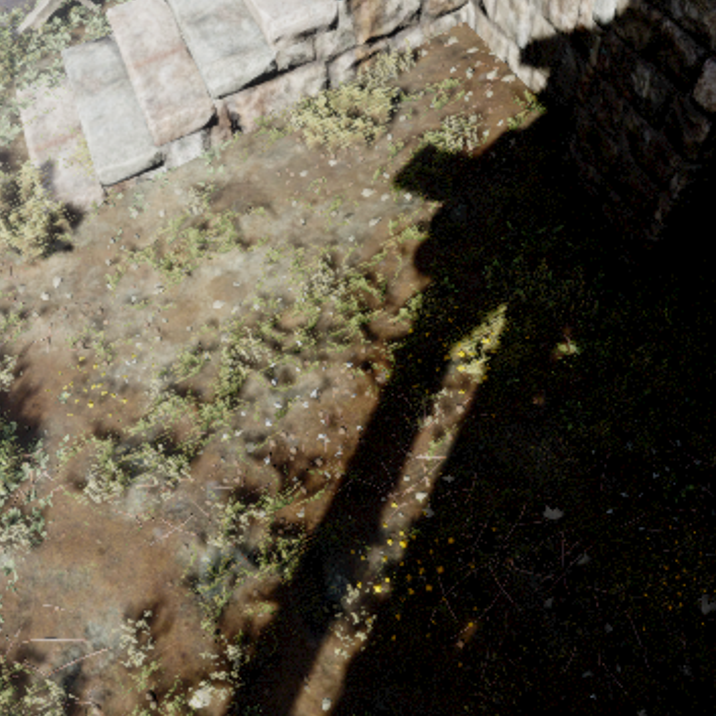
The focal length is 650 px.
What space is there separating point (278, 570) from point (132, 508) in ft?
4.89

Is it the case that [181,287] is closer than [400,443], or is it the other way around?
[400,443]

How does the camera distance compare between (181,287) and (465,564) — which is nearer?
(465,564)

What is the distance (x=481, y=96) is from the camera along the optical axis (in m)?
6.91

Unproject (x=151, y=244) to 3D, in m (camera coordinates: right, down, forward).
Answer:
(-2.25, -1.21, 6.87)

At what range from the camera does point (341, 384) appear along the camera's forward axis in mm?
5697

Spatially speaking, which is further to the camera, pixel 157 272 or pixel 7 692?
pixel 157 272

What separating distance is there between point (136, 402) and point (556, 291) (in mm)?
3913

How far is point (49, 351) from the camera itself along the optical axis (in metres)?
6.55

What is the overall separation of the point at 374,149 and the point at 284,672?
5.01m

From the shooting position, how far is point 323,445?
18.0 ft

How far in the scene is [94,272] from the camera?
6.87 m

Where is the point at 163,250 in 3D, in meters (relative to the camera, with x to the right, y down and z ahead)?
(-2.10, -1.13, 6.79)

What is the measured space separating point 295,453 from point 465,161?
322 centimetres

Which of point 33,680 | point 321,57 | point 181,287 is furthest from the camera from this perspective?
point 321,57

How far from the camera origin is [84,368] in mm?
6236

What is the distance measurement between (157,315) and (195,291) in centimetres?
47

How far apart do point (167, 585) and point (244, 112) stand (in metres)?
5.02

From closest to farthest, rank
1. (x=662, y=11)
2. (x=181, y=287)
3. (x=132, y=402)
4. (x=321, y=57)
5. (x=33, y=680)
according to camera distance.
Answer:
(x=662, y=11) → (x=33, y=680) → (x=132, y=402) → (x=181, y=287) → (x=321, y=57)

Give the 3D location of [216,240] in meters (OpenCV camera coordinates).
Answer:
(-1.49, -1.20, 6.64)

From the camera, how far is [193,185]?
712cm

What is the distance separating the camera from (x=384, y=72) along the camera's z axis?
7.37m

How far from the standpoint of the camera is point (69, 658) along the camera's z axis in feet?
15.9
